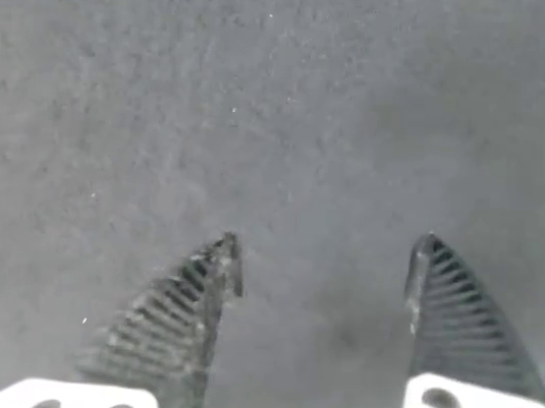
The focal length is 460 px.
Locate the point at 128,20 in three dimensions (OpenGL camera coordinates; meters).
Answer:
(-0.050, 0.064, -0.159)

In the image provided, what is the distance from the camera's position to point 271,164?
18.3 centimetres

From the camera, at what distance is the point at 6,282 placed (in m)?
0.204

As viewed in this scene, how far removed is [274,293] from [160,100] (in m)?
0.099

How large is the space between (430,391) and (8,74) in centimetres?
16.9

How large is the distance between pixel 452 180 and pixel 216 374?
0.146 metres

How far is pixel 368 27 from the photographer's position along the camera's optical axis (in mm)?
162

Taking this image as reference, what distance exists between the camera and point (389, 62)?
167 millimetres

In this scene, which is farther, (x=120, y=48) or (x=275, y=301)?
(x=275, y=301)

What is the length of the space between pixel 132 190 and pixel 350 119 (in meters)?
0.091

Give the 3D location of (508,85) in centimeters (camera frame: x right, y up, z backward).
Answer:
(8.8, 4.4, -17.2)

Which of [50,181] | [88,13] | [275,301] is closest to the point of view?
[88,13]

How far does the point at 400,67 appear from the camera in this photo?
16.8 cm

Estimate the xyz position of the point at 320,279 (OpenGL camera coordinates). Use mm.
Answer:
(21, -34, -209)

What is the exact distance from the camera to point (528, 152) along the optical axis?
0.604ft

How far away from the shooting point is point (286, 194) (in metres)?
0.190

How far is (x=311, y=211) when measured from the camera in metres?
0.193

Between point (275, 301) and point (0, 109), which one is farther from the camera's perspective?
point (275, 301)

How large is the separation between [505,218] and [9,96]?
0.203m

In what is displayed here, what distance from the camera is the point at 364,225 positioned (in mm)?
197

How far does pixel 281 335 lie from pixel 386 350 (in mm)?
52

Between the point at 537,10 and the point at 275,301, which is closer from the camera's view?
the point at 537,10

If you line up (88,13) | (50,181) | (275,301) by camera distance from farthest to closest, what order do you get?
(275,301) > (50,181) > (88,13)
